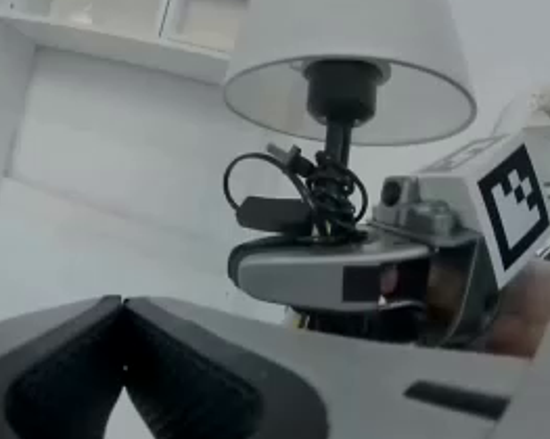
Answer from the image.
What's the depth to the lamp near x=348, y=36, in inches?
It's about 5.2 inches away.
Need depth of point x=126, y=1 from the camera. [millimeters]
About 673 millimeters from the camera.
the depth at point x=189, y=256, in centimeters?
85.8 centimeters.
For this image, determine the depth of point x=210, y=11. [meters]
Depth: 0.737 meters.
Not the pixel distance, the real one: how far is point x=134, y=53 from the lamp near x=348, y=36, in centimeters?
It comes to 66.1 centimeters.
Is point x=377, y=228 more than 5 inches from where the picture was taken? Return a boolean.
true
